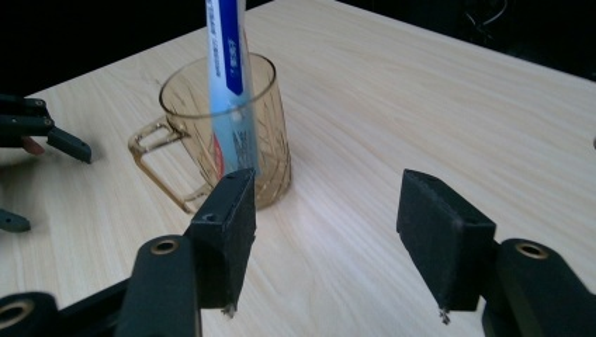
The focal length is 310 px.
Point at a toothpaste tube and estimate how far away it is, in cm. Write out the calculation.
Position in the image: (231, 83)
Opposite edges: (209, 89), (250, 86)
Span in the image = sqrt((250 - 209)^2 + (89 - 86)^2) = 41 px
Actual span: about 2.6 cm
Distance = focal length * actual span / span in the image = 310 * 2.6 / 41 = 19.7 cm
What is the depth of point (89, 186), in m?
0.295
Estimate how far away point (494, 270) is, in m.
0.068
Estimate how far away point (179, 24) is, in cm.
61.7
